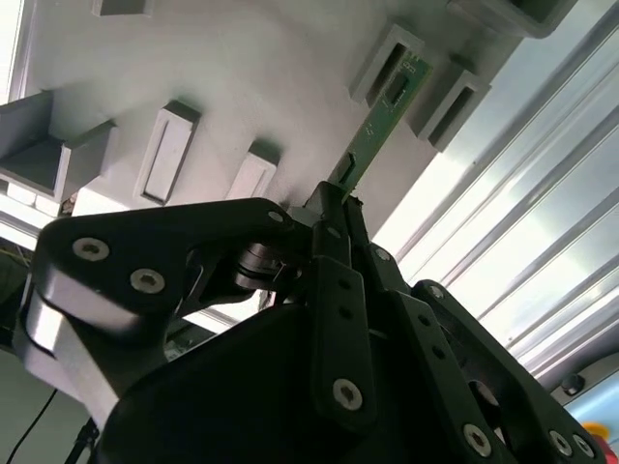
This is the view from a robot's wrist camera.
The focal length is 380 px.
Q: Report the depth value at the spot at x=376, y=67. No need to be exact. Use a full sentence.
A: Measured from the camera, the spot at x=376, y=67 is 0.16 meters away.
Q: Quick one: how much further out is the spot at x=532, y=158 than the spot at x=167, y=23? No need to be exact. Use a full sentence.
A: Depth-wise, the spot at x=532, y=158 exceeds the spot at x=167, y=23 by 0.03 meters.
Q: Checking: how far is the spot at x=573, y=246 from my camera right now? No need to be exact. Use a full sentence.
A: The estimated depth of the spot at x=573, y=246 from the camera is 0.24 meters.
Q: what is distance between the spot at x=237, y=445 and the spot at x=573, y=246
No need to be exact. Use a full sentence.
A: The direct distance between the spot at x=237, y=445 and the spot at x=573, y=246 works out to 0.26 meters.
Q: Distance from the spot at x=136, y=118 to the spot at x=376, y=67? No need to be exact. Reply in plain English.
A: Straight-line distance, the spot at x=376, y=67 to the spot at x=136, y=118: 0.13 meters.
